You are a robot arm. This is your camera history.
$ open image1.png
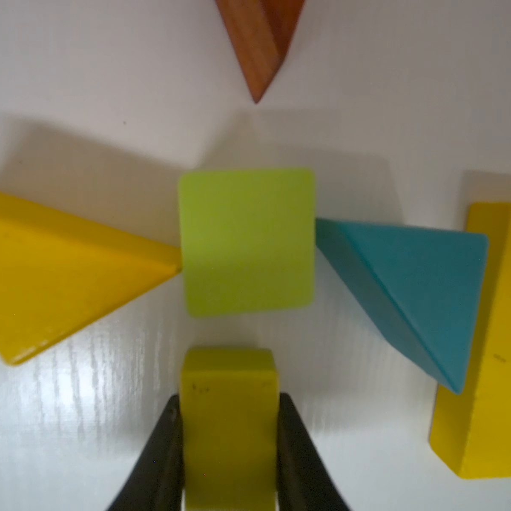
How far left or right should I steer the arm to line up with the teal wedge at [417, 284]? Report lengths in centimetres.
Right: 5.0 centimetres.

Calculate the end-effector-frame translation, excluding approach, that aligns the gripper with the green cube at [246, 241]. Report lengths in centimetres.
Right: 0.4 centimetres and up: 5.9 centimetres.

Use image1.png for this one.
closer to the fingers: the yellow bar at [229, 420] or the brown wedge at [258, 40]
The yellow bar.

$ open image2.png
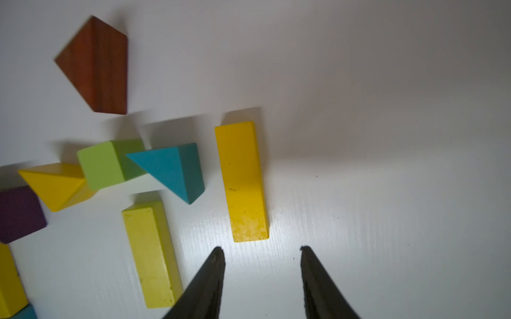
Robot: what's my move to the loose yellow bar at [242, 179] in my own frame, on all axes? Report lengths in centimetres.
Left: 1.4 centimetres, up: 0.8 centimetres and forward: 5.8 centimetres.

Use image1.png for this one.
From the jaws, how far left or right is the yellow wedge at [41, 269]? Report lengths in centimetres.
Left: 4.3 centimetres.

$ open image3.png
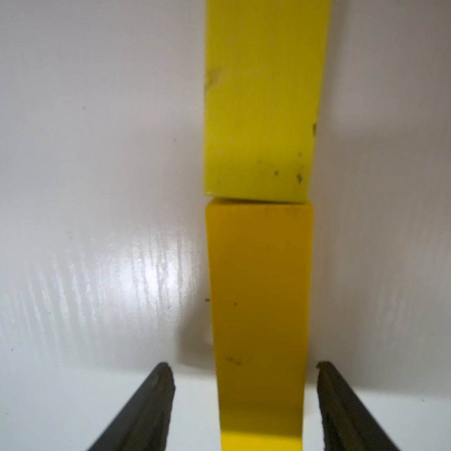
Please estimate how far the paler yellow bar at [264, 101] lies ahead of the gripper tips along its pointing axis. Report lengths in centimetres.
1.0 centimetres.

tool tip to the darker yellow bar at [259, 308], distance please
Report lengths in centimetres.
3.2 centimetres.

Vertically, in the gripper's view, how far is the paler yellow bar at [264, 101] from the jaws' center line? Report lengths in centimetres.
Up: 8.5 centimetres.

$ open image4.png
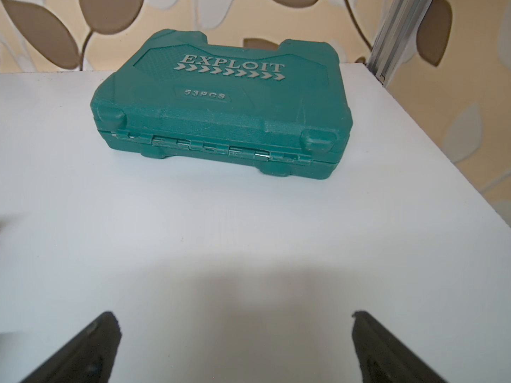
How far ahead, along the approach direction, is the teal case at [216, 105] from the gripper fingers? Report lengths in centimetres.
17.0 centimetres.

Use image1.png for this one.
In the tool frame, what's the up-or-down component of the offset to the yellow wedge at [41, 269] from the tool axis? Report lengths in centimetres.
Up: 5.5 centimetres.

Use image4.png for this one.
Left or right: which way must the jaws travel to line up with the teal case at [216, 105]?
Left.

